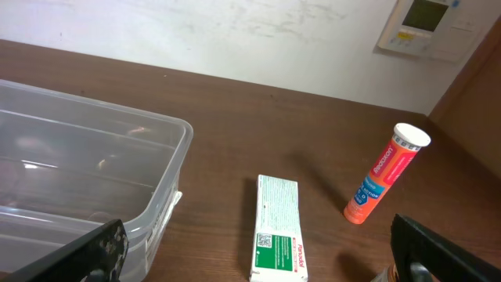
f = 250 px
(1) Horizontal and vertical move so the jaws point at the green-and-white box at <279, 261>, in mm?
Solution: right 27 and down 123
(2) Could you estimate how far the orange tube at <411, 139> is from the fingertips of the gripper, in mm? Just the number.
Solution: 219
(3) Left or right: where is the container at <92, 153> relative to the jaws?
Solution: left
(4) gripper pushed 40 mm where it points... still short of the green-and-white box? Reply YES or NO.
Solution: YES
